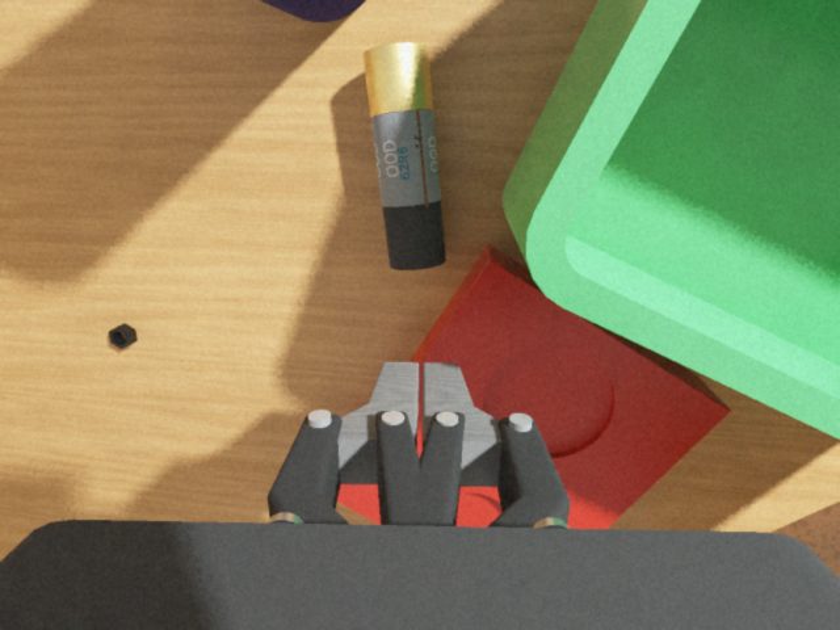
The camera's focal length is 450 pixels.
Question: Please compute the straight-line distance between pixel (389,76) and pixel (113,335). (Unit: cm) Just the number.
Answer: 16

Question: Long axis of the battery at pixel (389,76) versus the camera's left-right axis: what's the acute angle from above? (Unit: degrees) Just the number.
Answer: 84

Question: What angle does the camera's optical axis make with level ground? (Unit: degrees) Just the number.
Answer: 69

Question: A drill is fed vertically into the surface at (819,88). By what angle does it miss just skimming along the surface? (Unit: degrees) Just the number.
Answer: 90

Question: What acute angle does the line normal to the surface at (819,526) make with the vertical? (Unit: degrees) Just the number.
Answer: 90

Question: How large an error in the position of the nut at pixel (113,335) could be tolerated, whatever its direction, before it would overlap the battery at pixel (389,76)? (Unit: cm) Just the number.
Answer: 12

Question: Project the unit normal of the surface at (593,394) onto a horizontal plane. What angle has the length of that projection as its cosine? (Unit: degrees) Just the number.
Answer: 90

